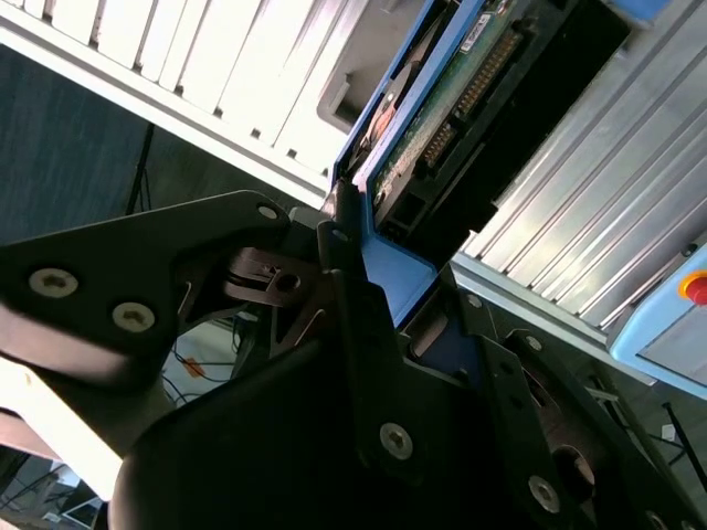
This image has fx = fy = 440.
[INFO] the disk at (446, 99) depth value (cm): 12
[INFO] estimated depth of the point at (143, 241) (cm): 8
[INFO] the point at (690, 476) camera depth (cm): 183
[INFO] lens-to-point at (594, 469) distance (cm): 10
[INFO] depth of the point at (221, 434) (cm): 6
